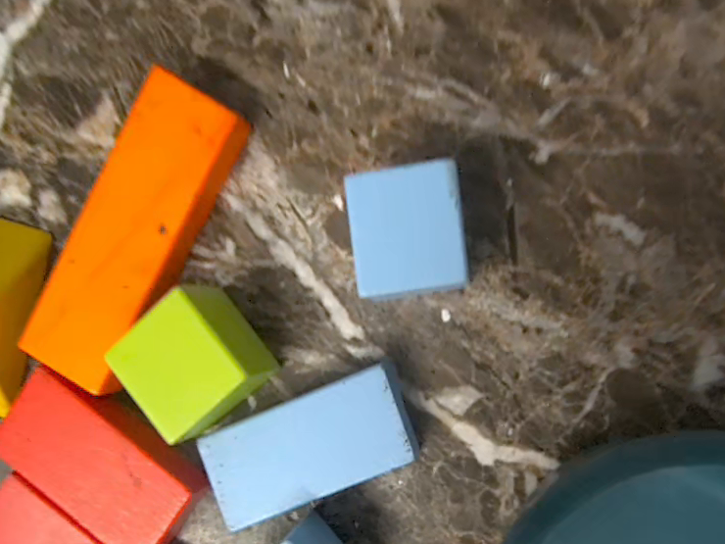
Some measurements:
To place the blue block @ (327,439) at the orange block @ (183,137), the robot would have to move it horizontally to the left in the image.
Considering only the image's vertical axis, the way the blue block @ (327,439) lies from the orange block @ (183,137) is down.
